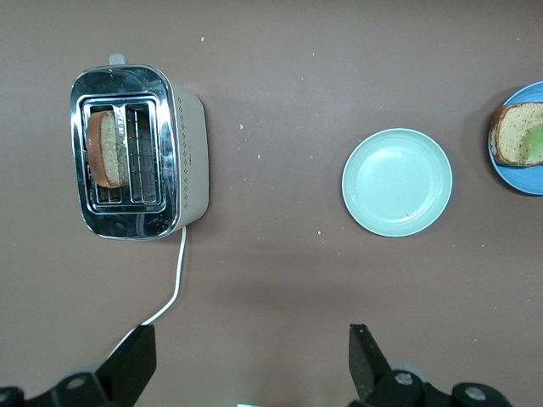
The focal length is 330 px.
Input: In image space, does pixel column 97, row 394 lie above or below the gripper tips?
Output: In the 2D image, pixel column 97, row 394 is below the gripper tips.
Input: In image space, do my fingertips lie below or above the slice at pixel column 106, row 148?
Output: In the shot, the fingertips are below the slice at pixel column 106, row 148.
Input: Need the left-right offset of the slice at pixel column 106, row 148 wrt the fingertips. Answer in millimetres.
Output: About 210 mm left, I think.
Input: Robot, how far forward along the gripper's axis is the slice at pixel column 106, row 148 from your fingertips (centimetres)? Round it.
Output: That'd be 28 cm.
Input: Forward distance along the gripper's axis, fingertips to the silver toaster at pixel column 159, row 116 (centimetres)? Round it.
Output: Around 30 cm to go.
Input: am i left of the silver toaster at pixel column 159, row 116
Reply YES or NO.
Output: NO
